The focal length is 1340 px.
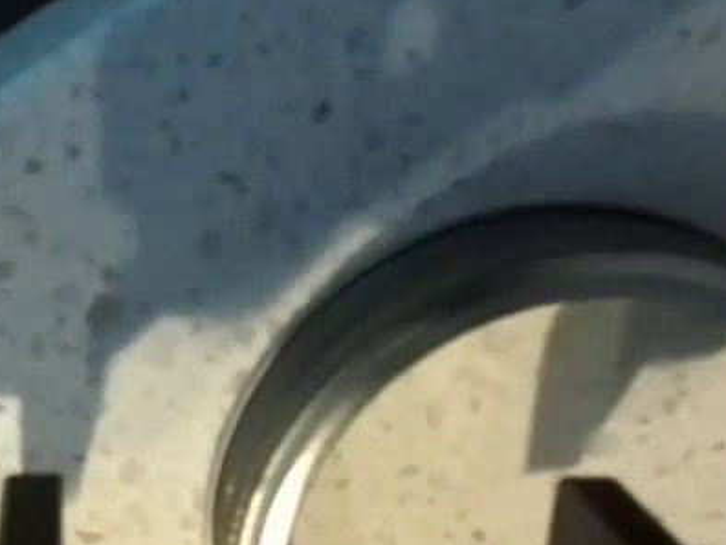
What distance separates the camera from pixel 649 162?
0.183m

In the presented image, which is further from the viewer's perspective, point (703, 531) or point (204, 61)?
point (703, 531)

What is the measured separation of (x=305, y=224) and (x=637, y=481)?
63 mm

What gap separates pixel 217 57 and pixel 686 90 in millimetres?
59

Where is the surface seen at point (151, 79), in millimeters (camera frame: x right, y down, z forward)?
(-25, -23, 162)

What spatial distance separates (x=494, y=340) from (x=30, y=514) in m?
0.070

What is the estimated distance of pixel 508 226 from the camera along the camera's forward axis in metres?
0.177

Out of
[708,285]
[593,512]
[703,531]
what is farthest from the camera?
[703,531]

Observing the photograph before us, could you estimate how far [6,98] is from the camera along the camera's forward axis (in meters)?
0.157

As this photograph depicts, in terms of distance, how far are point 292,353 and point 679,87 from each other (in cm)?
5.7

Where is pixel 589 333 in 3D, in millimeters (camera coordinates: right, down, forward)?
(29, 8, 189)

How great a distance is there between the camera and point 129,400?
17.4 centimetres

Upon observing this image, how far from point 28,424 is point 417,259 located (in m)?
0.054

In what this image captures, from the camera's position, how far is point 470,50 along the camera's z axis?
17.2 centimetres

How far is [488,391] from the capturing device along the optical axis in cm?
18.8

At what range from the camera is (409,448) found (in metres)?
0.187

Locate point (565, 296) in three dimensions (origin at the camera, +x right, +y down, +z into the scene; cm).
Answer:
(2.4, 0.3, 17.5)

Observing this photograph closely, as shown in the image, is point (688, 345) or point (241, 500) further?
point (688, 345)

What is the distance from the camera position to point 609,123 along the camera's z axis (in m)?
0.180

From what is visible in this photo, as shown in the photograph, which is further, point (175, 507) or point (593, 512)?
point (175, 507)

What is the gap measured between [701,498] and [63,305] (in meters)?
0.095

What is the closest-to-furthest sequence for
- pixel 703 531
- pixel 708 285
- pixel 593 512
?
pixel 593 512, pixel 708 285, pixel 703 531

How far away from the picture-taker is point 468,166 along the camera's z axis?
0.176m
